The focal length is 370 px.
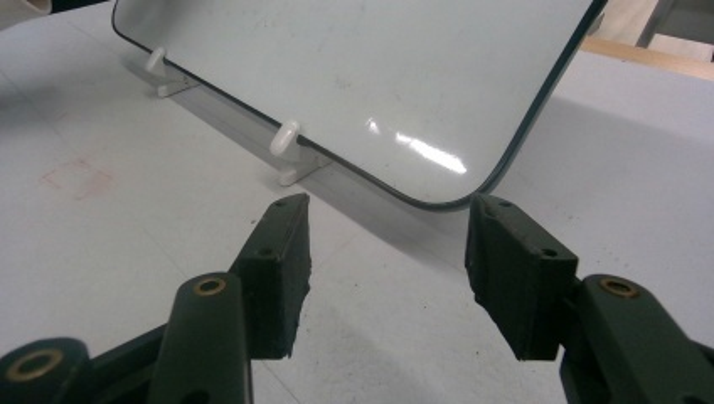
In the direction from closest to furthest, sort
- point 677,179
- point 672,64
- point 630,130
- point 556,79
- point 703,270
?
point 556,79, point 703,270, point 677,179, point 630,130, point 672,64

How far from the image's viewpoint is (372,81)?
19.5 cm

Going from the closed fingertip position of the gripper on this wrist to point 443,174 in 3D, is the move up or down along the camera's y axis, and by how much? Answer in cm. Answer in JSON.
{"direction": "up", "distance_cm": 2.1}

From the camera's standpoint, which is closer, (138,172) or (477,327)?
(477,327)

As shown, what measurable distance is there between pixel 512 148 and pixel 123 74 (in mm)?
357

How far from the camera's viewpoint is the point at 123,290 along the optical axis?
0.584 feet

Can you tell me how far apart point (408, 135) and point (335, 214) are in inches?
2.43

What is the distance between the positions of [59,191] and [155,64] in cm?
12.3

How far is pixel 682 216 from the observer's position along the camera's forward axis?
201 millimetres

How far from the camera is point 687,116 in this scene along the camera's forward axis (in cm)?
26.7

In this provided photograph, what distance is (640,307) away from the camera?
63 mm

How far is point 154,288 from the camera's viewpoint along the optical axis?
17.8 centimetres

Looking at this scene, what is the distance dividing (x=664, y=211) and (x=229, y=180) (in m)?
0.256

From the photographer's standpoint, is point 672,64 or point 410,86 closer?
point 410,86

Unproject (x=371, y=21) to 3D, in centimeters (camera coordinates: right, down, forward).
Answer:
(0.9, -10.2, 20.3)

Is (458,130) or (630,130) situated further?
(630,130)

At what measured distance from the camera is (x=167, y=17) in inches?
11.96

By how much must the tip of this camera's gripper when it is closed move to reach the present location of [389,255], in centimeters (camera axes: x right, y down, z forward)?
(0.9, 1.9, 7.6)

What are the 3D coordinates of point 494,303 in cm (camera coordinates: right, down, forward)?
(3.4, 2.5, 8.9)

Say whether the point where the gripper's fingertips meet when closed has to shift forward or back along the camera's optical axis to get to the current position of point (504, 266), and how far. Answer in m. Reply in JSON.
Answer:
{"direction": "back", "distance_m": 0.029}

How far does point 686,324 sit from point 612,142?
0.445 ft

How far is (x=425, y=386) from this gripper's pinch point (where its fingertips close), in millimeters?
73

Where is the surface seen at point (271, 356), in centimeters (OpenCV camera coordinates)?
(-1.8, 3.3, 7.8)

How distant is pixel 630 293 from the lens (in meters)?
0.066

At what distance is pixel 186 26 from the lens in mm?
288

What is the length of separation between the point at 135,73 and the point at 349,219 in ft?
0.925

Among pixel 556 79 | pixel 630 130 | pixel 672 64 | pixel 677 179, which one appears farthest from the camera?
pixel 672 64
